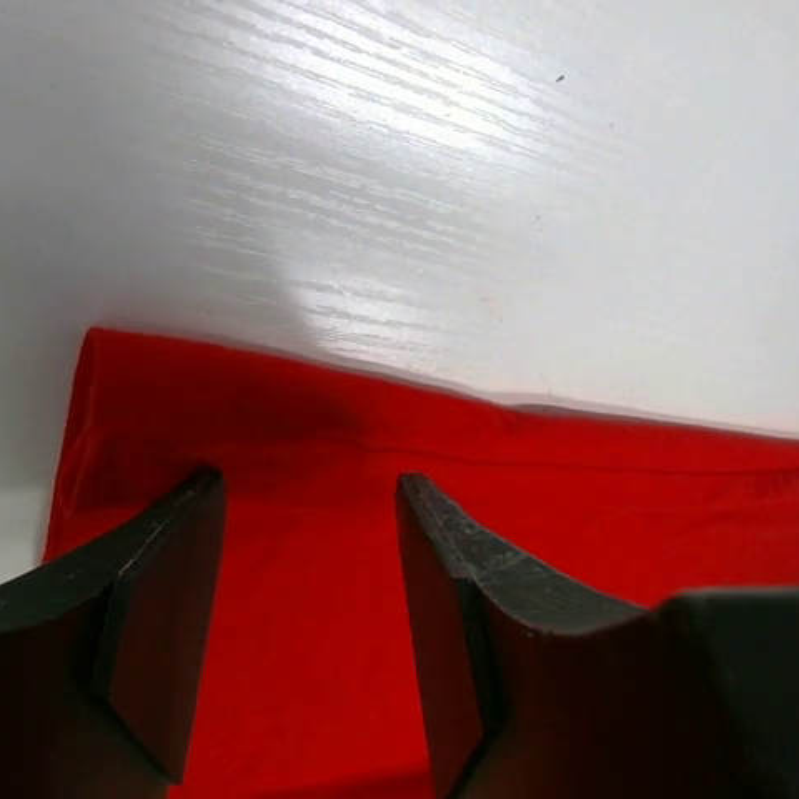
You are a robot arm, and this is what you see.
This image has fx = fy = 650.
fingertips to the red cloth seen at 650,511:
16 cm
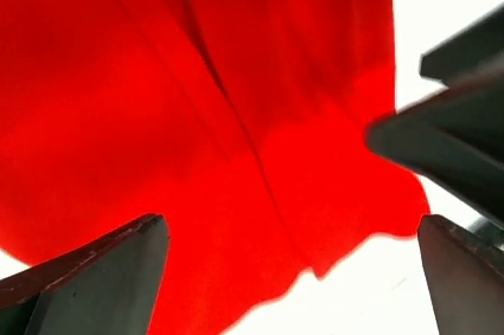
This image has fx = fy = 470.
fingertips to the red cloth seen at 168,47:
9 cm
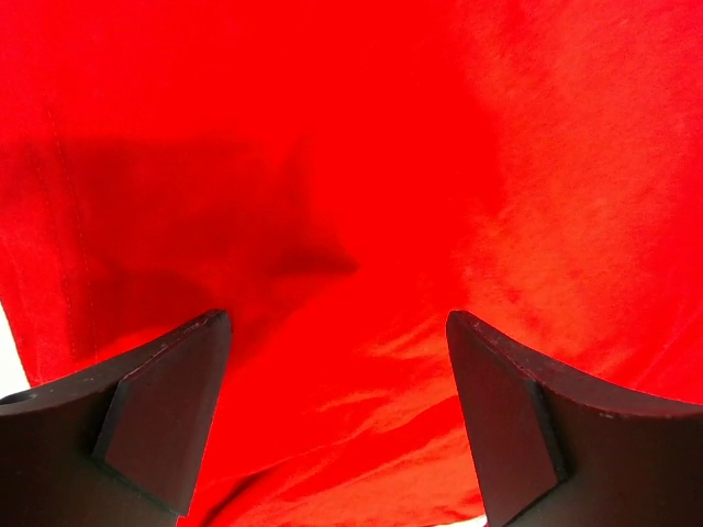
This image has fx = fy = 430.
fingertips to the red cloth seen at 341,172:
5 cm
